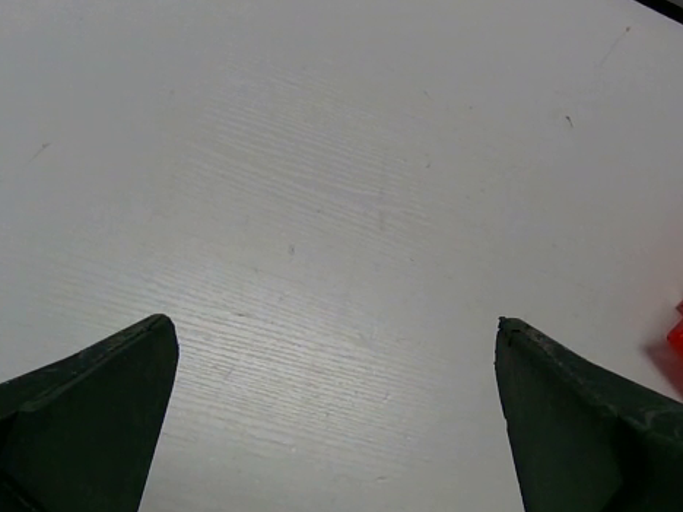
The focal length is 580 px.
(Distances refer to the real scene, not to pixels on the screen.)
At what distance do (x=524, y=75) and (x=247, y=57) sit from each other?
22.2 centimetres

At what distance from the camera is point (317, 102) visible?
0.394m

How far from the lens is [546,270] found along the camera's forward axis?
0.403m

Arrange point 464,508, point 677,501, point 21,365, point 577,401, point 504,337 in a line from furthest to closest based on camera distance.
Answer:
point 464,508 → point 21,365 → point 504,337 → point 577,401 → point 677,501

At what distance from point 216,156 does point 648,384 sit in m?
0.334

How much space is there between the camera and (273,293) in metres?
0.342

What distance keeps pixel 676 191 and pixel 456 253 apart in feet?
0.726

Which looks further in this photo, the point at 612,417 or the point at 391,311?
the point at 391,311

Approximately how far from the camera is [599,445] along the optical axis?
85 mm

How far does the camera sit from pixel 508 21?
0.474m

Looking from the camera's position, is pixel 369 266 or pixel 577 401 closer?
pixel 577 401

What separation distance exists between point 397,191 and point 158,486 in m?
0.230

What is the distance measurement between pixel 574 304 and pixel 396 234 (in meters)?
0.139

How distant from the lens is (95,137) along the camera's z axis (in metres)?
0.343

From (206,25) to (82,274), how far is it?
0.620 ft

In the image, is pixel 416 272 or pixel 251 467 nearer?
pixel 251 467

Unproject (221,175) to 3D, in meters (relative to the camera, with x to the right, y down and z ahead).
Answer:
(-0.074, -0.050, 0.357)

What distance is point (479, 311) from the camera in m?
0.377

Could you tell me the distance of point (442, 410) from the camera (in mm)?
347

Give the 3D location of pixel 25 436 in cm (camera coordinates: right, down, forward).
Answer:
(-4.5, 2.6, 8.2)

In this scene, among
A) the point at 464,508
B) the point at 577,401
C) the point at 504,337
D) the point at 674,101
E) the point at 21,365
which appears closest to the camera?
the point at 577,401

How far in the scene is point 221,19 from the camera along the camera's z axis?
395 millimetres

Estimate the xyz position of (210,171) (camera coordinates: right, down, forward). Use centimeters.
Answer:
(-8.0, -5.2, 35.6)
